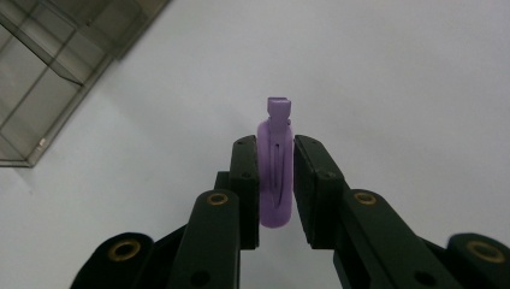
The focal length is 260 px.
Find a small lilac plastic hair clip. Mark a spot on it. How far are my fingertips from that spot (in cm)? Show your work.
Where the fingertips would meet: at (275, 164), depth ≈ 11.2 cm
Small lilac plastic hair clip: at (274, 147), depth ≈ 9.9 cm
Ahead = object depth - fingertip depth = 9.9 - 11.2 = -1.3 cm
Right of the fingertips ≈ -0.1 cm
Down from the fingertips ≈ -0.7 cm
Distance = sqrt(ahead^2 + right^2 + down^2) = sqrt((-1.3)^2 + (-0.1)^2 + (-0.7)^2) = 1.5 cm
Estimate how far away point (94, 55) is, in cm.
17.7
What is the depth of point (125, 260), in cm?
5.5
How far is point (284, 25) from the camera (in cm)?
16.6
